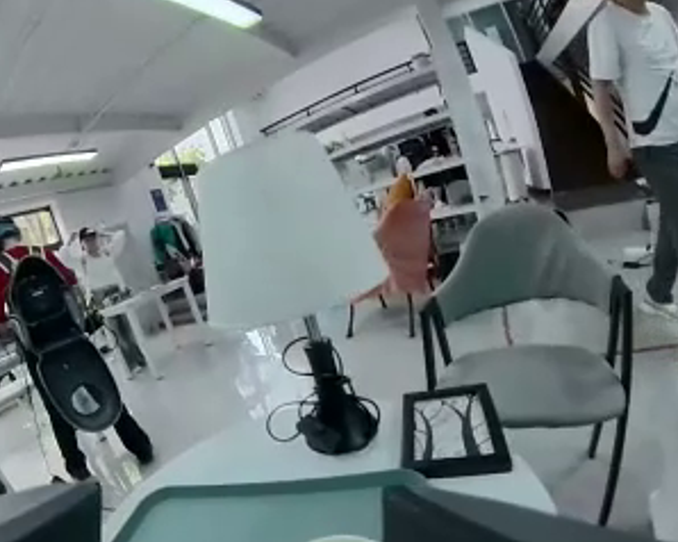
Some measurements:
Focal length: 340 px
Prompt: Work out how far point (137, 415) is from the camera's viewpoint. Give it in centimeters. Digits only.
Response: 207.9

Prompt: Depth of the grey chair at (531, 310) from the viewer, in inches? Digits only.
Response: 89.8

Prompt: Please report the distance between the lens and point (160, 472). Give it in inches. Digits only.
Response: 15.2

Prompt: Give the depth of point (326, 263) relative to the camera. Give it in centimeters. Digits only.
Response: 31.9

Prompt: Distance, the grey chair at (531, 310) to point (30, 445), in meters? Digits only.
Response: 3.882

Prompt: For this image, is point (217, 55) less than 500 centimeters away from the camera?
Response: Yep

